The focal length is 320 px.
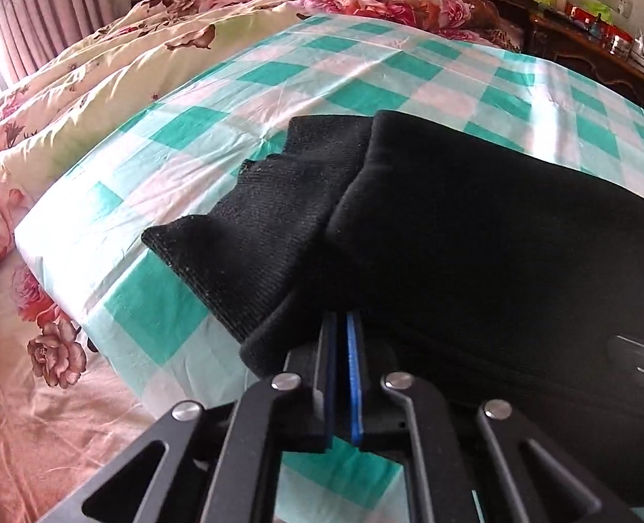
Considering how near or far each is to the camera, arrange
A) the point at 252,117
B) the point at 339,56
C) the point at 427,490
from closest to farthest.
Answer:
1. the point at 427,490
2. the point at 252,117
3. the point at 339,56

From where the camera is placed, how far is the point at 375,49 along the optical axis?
1.107 feet

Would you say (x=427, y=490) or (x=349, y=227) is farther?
(x=349, y=227)

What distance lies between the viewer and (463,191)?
0.505ft

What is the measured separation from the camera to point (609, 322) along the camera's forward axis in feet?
0.379

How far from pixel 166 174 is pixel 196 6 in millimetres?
969

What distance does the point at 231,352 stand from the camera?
0.464ft

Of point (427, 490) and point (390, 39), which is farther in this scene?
point (390, 39)

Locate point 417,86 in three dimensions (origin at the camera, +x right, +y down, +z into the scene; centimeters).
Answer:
(9.7, -17.8, 28.2)

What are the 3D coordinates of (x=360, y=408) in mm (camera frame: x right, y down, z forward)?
(9, 36, 72)

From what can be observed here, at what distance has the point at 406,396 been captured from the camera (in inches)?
2.82

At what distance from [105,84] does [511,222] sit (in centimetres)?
57.2

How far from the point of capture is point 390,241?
0.432ft

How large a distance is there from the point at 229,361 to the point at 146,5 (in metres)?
1.257

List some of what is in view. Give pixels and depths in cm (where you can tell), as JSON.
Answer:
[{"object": "cluttered wooden nightstand", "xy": [600, 40]}, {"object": "green-and-white checked sheet", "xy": [289, 82], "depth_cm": 28.2}]

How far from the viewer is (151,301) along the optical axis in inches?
6.02

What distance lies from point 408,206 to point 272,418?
10.8 centimetres

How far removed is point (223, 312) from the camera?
11.9 centimetres
